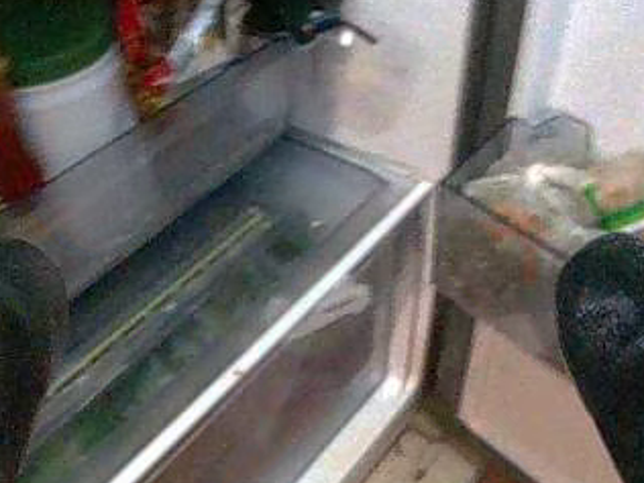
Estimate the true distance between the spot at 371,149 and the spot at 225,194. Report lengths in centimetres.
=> 12.5
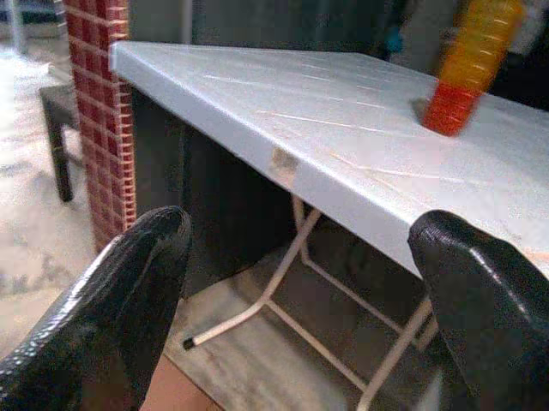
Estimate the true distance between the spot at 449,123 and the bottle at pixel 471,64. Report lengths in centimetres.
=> 7.2
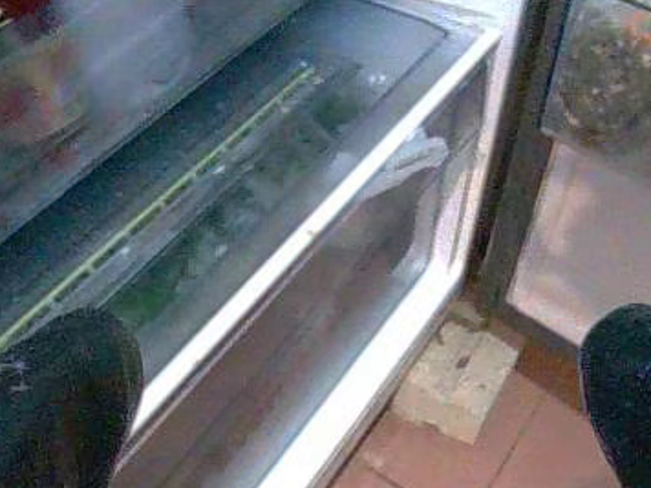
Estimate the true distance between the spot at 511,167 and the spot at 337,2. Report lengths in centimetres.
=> 19.3
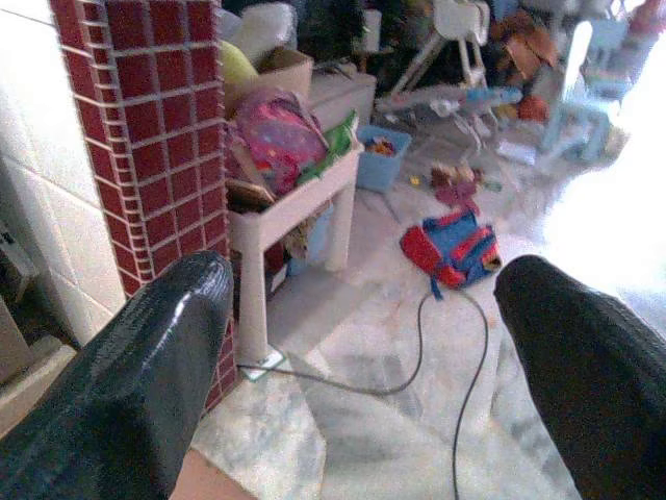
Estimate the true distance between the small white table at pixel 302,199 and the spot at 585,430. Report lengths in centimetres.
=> 83.5
